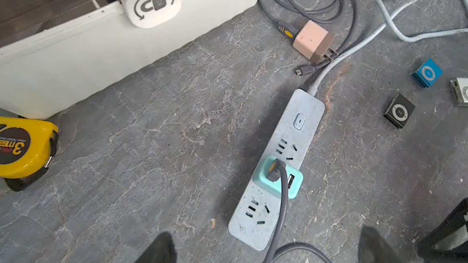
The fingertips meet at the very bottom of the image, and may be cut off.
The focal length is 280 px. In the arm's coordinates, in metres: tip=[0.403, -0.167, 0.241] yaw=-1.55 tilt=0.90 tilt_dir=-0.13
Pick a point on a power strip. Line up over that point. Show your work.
Power strip: pixel (287, 132)
Where the gripper would land: (228, 231)
Error right in the image ≈ 0.064 m
Error up in the image ≈ 0.100 m
Image right, in the arm's axes = (cos(yaw), sin(yaw)) = (cos(-1.55), sin(-1.55)) = (0.021, -1.000)
Image up, in the arm's axes = (-sin(yaw), cos(yaw)) = (1.000, 0.021)
Move = error right · image right + error up · image up = 0.064 · (0.021, -1.000) + 0.100 · (1.000, 0.021) = (0.101, -0.062) m
New position = tip + move = (0.403, -0.167) + (0.101, -0.062) = (0.504, -0.229) m
Length of the move = √(0.101² + (-0.062)²) = 0.119 m
Lined up to begin with (within 0.02 m)? 0.119 ≥ 0.02, so no
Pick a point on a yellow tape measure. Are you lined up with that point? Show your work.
Yellow tape measure: pixel (16, 149)
Where the gripper would land: (228, 231)
Error right in the image ≈ -0.211 m
Error up in the image ≈ 0.070 m
Image right, in the arm's axes = (cos(yaw), sin(yaw)) = (cos(-1.55), sin(-1.55)) = (0.021, -1.000)
Image up, in the arm's axes = (-sin(yaw), cos(yaw)) = (1.000, 0.021)
Move = error right · image right + error up · image up = -0.211 · (0.021, -1.000) + 0.070 · (1.000, 0.021) = (0.066, 0.212) m
New position = tip + move = (0.403, -0.167) + (0.066, 0.212) = (0.469, 0.045) m
Length of the move = √(0.066² + 0.212²) = 0.222 m
Lined up (within 0.02 m)? 0.222 ≥ 0.02, so no
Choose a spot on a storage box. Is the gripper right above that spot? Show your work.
Storage box: pixel (80, 46)
Where the gripper would land: (228, 231)
Error right in the image ≈ -0.138 m
Error up in the image ≈ 0.138 m
Image right, in the arm's axes = (cos(yaw), sin(yaw)) = (cos(-1.55), sin(-1.55)) = (0.021, -1.000)
Image up, in the arm's axes = (-sin(yaw), cos(yaw)) = (1.000, 0.021)
Move = error right · image right + error up · image up = -0.138 · (0.021, -1.000) + 0.138 · (1.000, 0.021) = (0.135, 0.141) m
New position = tip + move = (0.403, -0.167) + (0.135, 0.141) = (0.538, -0.026) m
Length of the move = √(0.135² + 0.141²) = 0.195 m
Lined up (within 0.02 m)? 0.195 ≥ 0.02, so no
